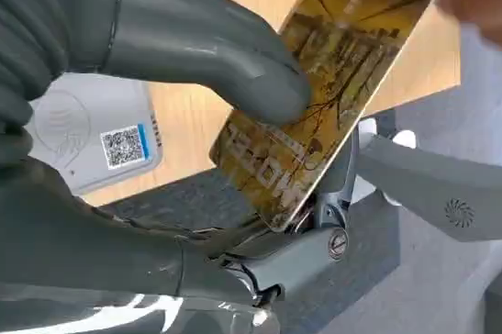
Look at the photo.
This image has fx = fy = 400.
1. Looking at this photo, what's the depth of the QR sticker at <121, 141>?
About 234 mm from the camera.
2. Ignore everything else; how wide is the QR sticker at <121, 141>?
The QR sticker at <121, 141>: about 21 mm.
